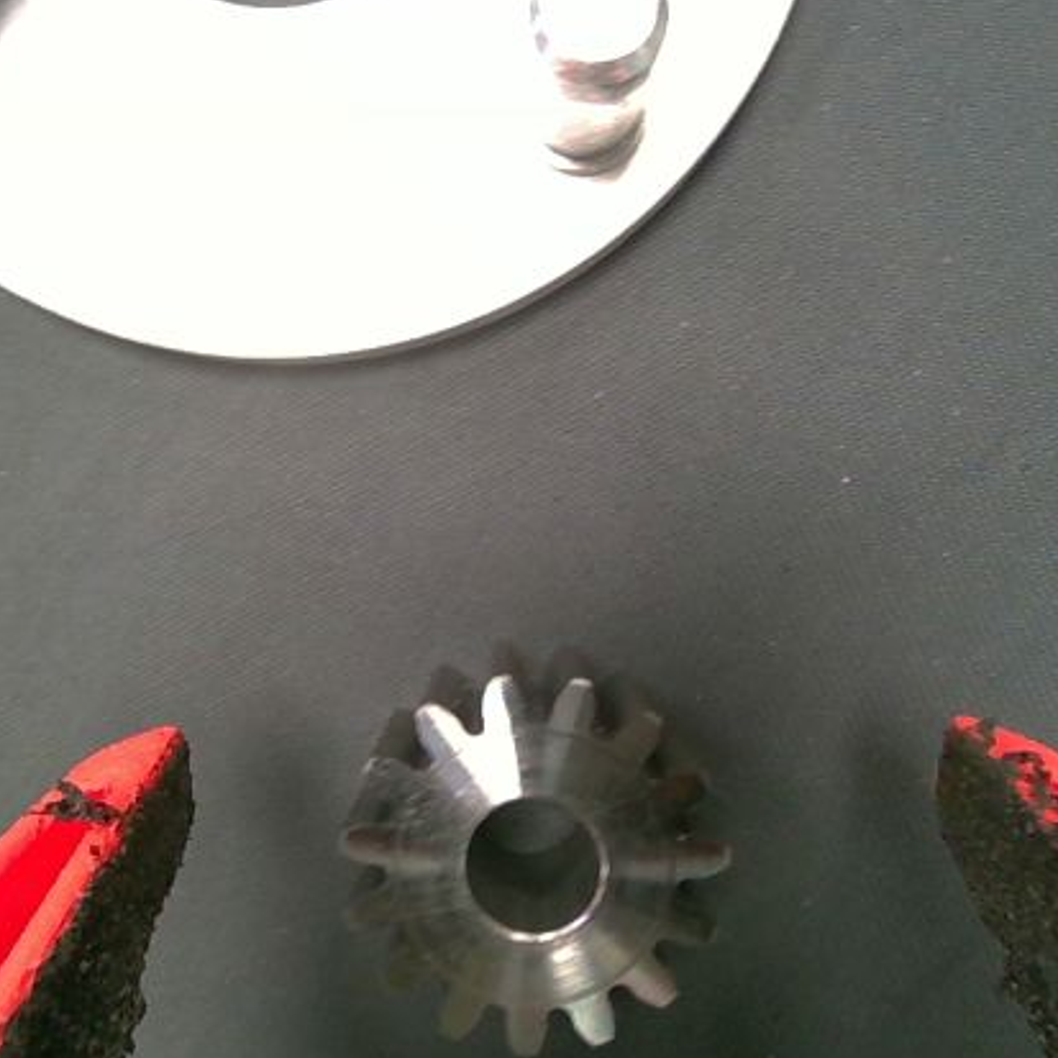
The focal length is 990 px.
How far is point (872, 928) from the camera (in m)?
0.131
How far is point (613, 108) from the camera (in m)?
0.108
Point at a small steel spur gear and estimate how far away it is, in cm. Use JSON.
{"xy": [526, 846], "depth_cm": 12.0}
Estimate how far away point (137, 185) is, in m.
0.127
